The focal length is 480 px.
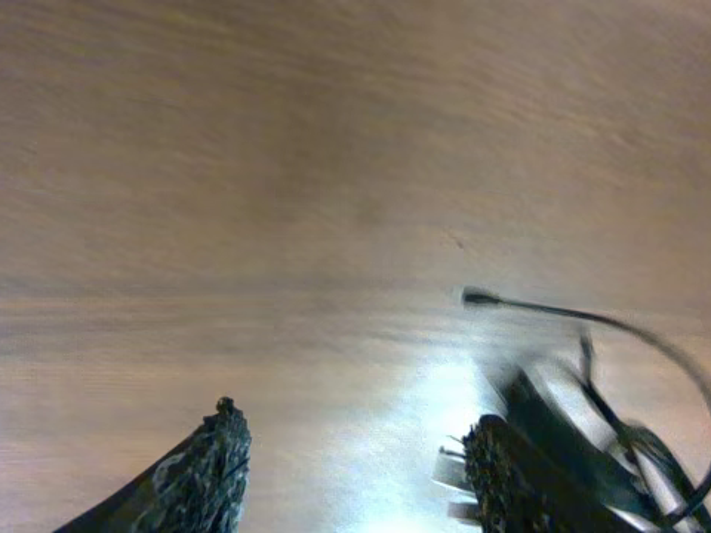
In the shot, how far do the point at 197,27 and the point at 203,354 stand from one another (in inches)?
7.49

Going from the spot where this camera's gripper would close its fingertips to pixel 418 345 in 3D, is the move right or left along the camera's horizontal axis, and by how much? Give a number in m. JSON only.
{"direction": "right", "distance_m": 0.044}

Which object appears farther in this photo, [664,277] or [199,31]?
[664,277]

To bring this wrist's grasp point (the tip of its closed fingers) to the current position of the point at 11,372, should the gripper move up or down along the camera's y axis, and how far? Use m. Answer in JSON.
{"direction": "down", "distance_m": 0.024}

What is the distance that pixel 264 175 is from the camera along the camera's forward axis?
0.294 m

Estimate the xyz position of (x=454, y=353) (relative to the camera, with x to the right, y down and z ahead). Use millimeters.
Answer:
(74, 65, 358)

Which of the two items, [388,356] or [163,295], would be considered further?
[388,356]

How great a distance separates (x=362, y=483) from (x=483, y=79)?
302 mm

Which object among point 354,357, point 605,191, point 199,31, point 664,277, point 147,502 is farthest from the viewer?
point 664,277

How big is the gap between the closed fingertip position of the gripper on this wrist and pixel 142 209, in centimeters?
22.8

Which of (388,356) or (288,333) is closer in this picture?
(288,333)

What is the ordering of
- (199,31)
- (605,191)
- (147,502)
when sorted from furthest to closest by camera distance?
1. (605,191)
2. (199,31)
3. (147,502)

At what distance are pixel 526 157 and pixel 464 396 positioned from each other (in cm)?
18.6

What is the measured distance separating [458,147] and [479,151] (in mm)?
17

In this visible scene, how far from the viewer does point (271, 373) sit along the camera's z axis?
1.035ft

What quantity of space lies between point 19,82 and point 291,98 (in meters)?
0.139

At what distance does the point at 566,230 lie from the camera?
373 mm

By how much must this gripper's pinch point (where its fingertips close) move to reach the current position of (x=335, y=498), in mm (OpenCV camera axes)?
(-16, 133, 251)

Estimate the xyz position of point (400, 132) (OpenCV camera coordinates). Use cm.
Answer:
(3.0, -8.8, 31.7)

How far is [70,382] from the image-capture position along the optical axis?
278 mm

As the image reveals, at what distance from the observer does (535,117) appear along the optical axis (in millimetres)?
348

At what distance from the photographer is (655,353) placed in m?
0.428

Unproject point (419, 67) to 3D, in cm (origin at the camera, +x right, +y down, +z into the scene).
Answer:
(4.2, -13.1, 31.4)

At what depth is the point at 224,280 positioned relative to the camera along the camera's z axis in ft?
0.972

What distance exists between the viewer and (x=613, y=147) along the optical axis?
1.230 feet

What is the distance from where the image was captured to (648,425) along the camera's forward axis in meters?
0.440

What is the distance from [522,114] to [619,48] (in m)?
0.103
